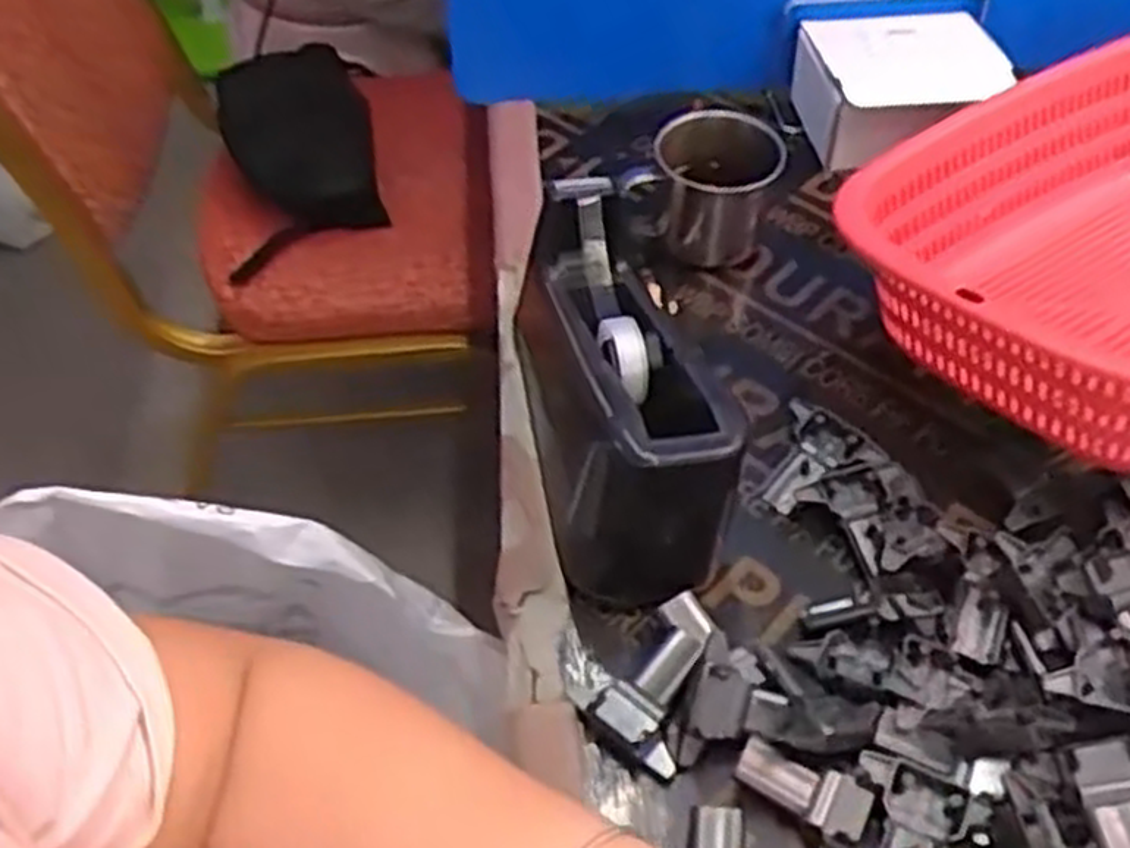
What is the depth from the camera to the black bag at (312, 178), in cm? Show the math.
Edges: (222, 71), (258, 273)
Physical span parallel to the image plane: about 22.6 cm
Span in pixels = sqrt((258 - 222)^2 + (273 - 71)^2) = 205 px
Focal length: about 1100 px
Distance = focal length * physical span / span in pixels = 1100 * 22.6 / 205 = 121.3 cm
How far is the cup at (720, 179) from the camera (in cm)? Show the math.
Edges: (718, 108), (718, 268)
Physical span parallel to the image plane: about 10.0 cm
Span in pixels = 268 - 108 = 160 px
Distance = focal length * physical span / span in pixels = 1100 * 10.0 / 160 = 68.8 cm
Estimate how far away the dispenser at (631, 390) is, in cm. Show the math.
Edges: (592, 176), (672, 598)
Physical span parallel to the image plane: about 21.9 cm
Span in pixels = sqrt((672 - 592)^2 + (598 - 176)^2) = 430 px
Distance = focal length * physical span / span in pixels = 1100 * 21.9 / 430 = 56.0 cm
